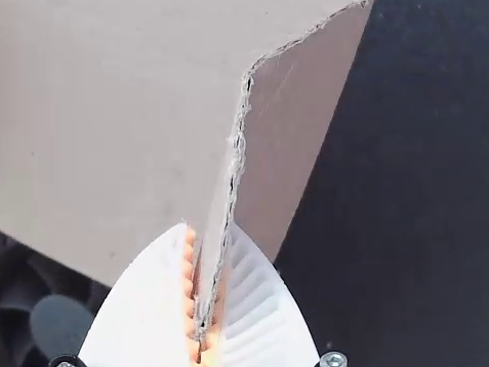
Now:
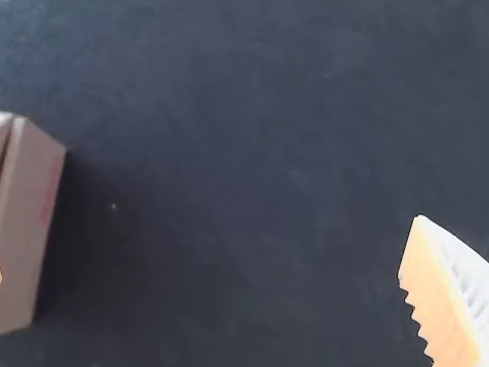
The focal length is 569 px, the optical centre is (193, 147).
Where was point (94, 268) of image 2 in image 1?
out of view
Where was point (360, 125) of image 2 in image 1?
out of view
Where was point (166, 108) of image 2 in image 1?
[425, 231]
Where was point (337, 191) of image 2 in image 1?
out of view
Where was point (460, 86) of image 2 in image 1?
out of view
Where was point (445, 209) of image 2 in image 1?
out of view
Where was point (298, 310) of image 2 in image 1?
out of view
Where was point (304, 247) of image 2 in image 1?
out of view
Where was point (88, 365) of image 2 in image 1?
out of view
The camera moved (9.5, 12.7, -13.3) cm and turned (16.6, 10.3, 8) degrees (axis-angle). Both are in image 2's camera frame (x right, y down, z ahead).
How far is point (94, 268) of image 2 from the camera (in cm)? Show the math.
Match in image 1: out of view, so can't triangulate
Depth by eye ≈ 36.0 cm
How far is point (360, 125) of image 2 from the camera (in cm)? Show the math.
Match in image 1: out of view, so can't triangulate
Depth by eye ≈ 37.0 cm
